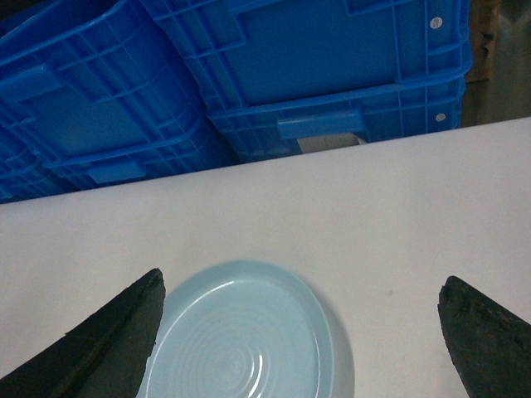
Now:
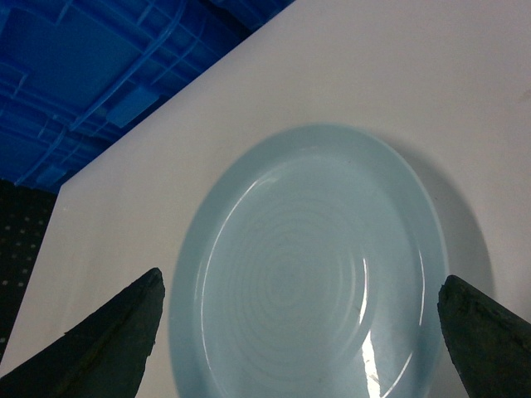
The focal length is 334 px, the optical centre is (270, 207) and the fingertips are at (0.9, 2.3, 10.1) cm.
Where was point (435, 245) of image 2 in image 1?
[328, 370]
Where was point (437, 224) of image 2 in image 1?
[332, 357]
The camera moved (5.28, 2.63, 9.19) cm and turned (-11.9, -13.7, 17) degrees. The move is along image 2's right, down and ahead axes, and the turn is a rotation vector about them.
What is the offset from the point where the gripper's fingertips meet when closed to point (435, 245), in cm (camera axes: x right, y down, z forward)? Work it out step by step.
In image 1: (328, 370)
Lens distortion: small, but there's too little parallax to triangulate reliably
Estimated depth ≈ 13.7 cm
Right of the camera = (x - centre x) × depth / focal length = (435 - 270) × 13.7 / 334 = 6.8 cm
Down from the camera = (y - centre y) × depth / focal length = (245 - 207) × 13.7 / 334 = 1.6 cm
From the fingertips = (right, down, depth) - fingertips = (6.8, 1.6, 13.7) - (0.9, 2.3, 10.1) = (5.9, -0.7, 3.6) cm
Between the fingers? no
